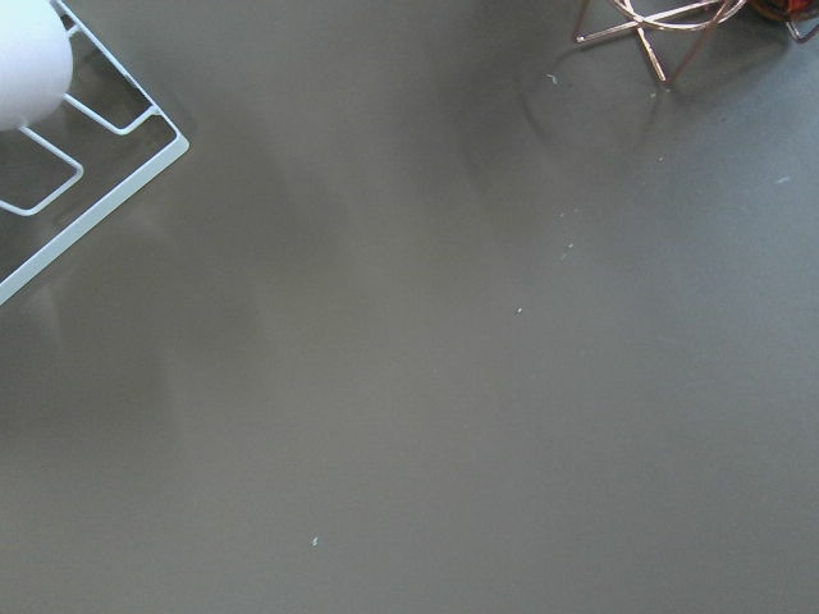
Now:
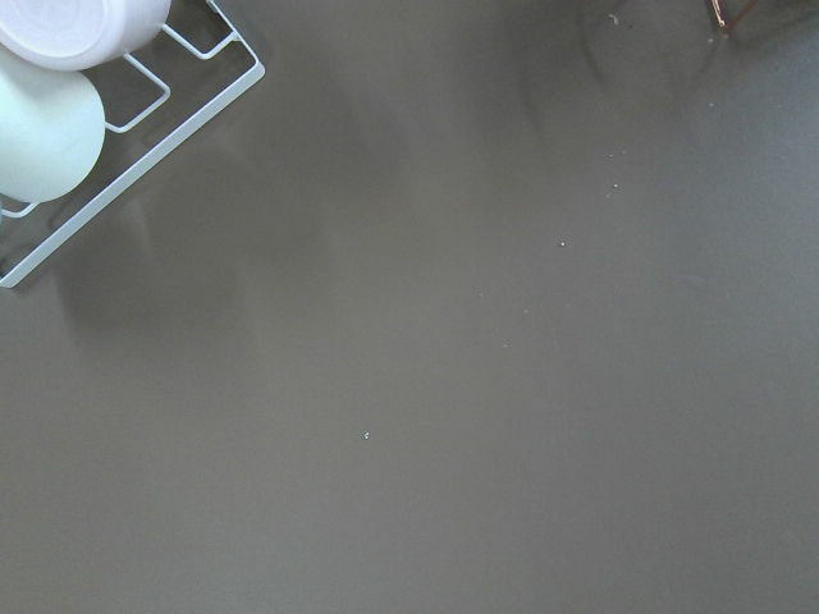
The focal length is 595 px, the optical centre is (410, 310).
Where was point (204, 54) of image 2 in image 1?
[120, 129]
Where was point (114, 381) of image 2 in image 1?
[14, 498]
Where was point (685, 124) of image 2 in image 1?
[636, 179]
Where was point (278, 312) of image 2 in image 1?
[206, 406]
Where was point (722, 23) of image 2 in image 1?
[663, 78]
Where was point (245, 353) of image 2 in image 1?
[168, 456]
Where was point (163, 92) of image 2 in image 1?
[75, 171]
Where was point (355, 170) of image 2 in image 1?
[289, 244]
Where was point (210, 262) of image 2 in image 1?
[128, 353]
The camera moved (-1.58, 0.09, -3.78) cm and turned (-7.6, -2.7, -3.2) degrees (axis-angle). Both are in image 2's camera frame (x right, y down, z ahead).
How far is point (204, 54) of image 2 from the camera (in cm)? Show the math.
Match in image 1: (120, 129)
Lens distortion: small
Corrected for the turn = (120, 129) rotated by (7.6, 2.7, 3.2) degrees = (153, 28)
Disparity in x = 153 - 204 = -51 px
Pixels from centre = 153 - 410 = -257 px
Depth = (focal length * move right - pixels from centre * move ahead) / disparity = (595 * (-1.58) - (-257) * (-3.78)) / (-51) = (-940.1 - 971.46) / (-51) = -1911.56 / (-51) = 37.5 cm
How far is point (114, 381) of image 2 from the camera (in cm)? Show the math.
Match in image 1: (14, 498)
Lens distortion: small
Corrected for the turn = (14, 498) rotated by (7.6, 2.7, 3.2) degrees = (57, 390)
Disparity in x = 57 - 114 = -57 px
Pixels from centre = 57 - 410 = -353 px
Depth = (focal length * move right - pixels from centre * move ahead) / disparity = (595 * (-1.58) - (-353) * (-3.78)) / (-57) = (-940.1 - 1334.34) / (-57) = -2274.44 / (-57) = 39.9 cm
